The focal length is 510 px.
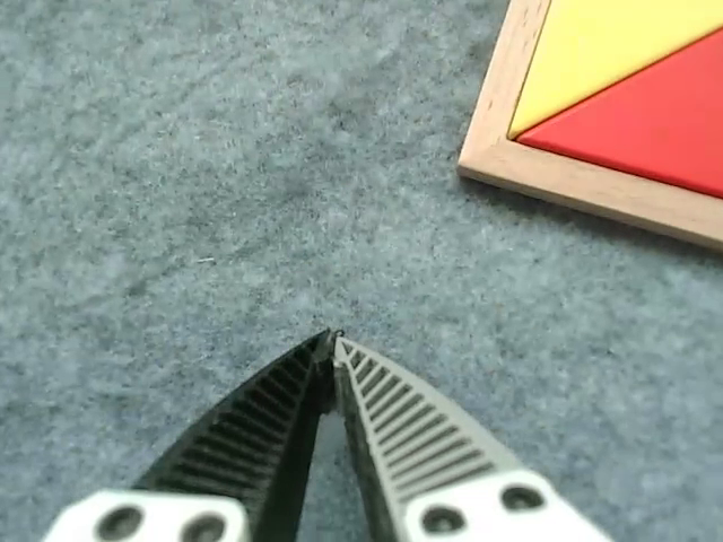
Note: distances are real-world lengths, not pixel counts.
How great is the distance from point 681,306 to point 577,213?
0.03 m

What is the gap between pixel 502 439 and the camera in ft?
0.41

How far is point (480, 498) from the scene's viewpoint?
0.07 m

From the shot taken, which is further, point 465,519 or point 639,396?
point 639,396

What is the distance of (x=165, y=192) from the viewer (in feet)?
0.46

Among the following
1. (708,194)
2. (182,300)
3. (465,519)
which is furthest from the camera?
(182,300)

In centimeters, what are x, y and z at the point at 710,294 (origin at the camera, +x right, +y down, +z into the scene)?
(8.3, 0.5, 12.1)

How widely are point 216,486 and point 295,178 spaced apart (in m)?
0.08

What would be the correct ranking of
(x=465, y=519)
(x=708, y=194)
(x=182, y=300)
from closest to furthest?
1. (x=465, y=519)
2. (x=708, y=194)
3. (x=182, y=300)

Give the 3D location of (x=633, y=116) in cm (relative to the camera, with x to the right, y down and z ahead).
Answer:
(6.3, -3.6, 11.9)

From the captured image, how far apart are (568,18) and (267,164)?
8.2 centimetres

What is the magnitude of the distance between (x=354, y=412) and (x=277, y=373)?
2.0 cm

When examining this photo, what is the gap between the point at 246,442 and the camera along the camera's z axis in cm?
9.2

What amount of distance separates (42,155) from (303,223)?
0.08 m

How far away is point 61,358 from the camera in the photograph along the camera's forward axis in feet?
0.46

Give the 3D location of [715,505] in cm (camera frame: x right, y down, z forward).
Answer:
(8.2, 5.4, 11.8)

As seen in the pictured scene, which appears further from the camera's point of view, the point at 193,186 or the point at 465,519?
the point at 193,186

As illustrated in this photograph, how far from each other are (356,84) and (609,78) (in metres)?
0.06

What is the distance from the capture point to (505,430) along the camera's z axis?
124mm

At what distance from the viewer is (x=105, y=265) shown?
0.14 meters

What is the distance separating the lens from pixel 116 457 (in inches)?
5.34

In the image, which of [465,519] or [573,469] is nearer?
[465,519]

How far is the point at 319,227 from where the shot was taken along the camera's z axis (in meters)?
0.13
